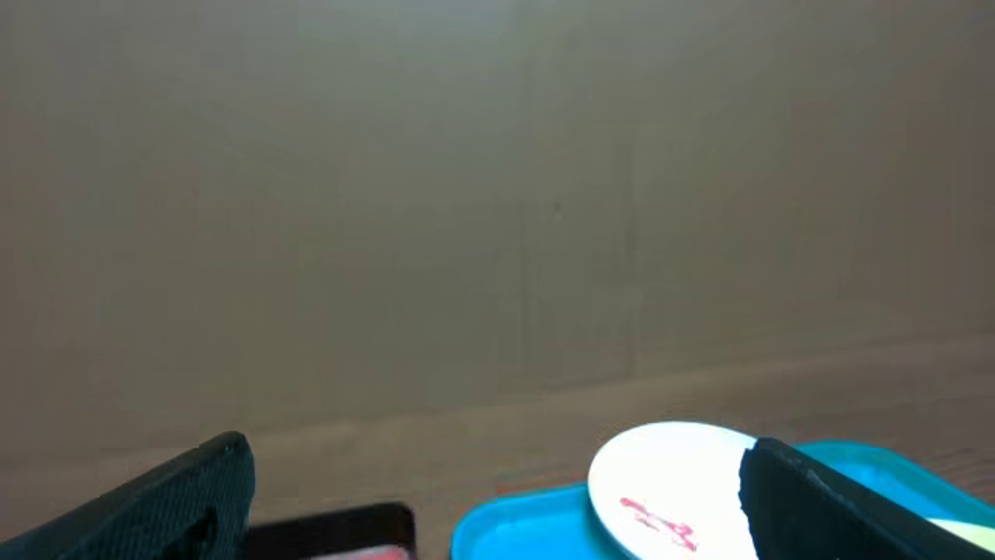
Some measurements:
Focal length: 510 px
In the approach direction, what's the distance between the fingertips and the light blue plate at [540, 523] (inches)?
The remaining forward travel before the fingers are even with the light blue plate at [540, 523] is 8.7 inches.
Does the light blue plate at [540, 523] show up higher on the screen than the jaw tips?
No.
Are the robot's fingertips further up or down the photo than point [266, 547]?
In the photo, the robot's fingertips appear further up.
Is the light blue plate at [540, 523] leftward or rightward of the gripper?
Horizontally, the light blue plate at [540, 523] is offset from the gripper to the right.
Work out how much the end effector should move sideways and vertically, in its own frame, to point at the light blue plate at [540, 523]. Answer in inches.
To center the light blue plate at [540, 523] on the tool axis, the gripper moves 1.4 inches right and 11.7 inches down.
